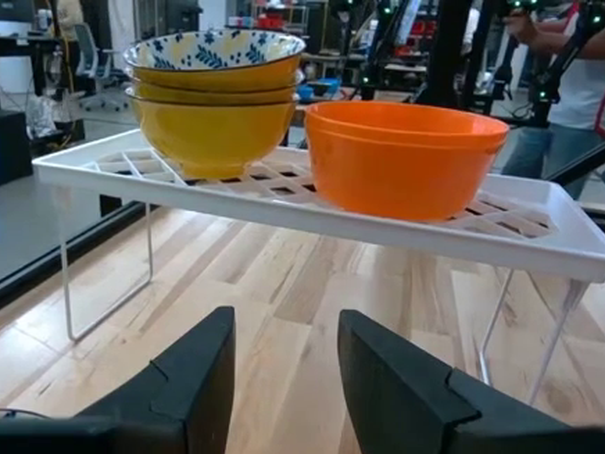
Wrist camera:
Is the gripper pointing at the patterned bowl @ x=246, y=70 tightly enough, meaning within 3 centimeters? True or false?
False

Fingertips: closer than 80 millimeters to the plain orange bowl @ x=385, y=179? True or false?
False

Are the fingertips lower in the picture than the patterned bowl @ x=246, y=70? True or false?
True

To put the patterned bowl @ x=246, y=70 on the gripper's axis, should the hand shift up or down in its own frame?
Up

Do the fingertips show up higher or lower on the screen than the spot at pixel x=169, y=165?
Lower

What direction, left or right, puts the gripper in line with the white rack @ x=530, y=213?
Right

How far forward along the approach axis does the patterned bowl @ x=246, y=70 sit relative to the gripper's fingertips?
~18.7 centimeters

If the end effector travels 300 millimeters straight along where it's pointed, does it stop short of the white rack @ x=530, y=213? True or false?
False

